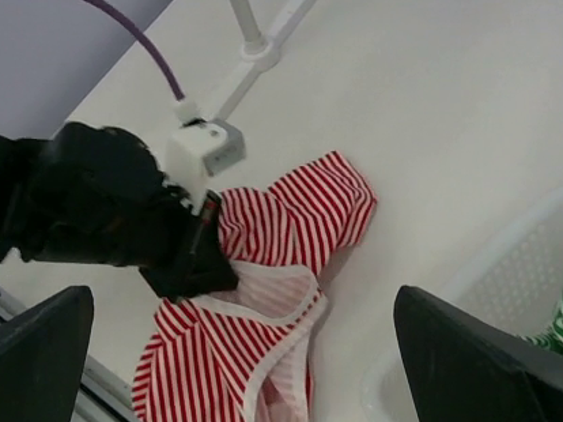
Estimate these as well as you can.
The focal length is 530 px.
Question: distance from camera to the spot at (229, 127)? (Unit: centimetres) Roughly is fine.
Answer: I'd estimate 43 centimetres.

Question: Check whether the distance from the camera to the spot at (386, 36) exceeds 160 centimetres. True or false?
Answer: false

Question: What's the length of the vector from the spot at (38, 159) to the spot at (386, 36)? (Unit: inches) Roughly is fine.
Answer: My estimate is 22 inches.

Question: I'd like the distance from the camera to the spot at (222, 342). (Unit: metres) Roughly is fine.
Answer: Approximately 0.51 metres.

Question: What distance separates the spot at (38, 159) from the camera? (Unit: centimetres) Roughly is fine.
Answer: 34 centimetres.

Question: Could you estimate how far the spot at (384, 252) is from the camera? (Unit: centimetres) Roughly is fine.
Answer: 58 centimetres or so.

